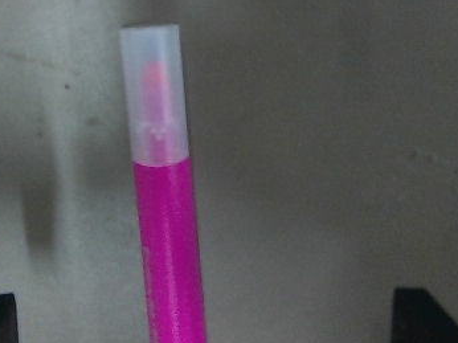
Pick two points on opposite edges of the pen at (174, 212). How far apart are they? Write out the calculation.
Actual span ≈ 1.6 cm
Edge pixels: (138, 216), (195, 211)
Apparent span = √((195 − 138)² + (216 − 211)²) = 57 px
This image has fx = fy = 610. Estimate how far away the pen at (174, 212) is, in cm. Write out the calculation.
Distance from the camera = focal length × actual span / apparent span = 610 × 1.6 / 57 = 17.1 cm
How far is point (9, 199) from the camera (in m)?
0.174
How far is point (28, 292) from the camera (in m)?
0.178
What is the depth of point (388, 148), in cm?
17.1
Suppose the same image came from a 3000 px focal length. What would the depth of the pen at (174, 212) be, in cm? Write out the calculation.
Distance from the camera = focal length × actual span / apparent span = 3000 × 1.6 / 57 = 84.2 cm
